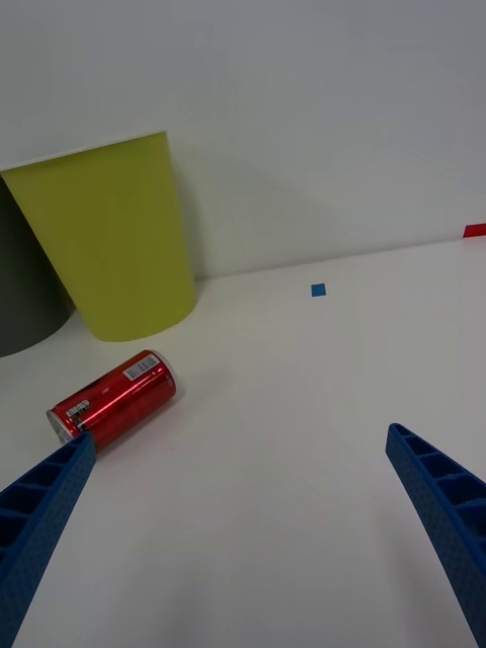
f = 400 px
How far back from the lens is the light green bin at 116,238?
About 442 millimeters.
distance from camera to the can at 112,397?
About 331 millimeters.
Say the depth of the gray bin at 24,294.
About 537 millimeters.
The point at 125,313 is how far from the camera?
About 493 millimeters.
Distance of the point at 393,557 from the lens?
About 217 millimeters.
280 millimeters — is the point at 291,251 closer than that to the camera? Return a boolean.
False
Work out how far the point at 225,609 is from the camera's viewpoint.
About 211 millimeters.
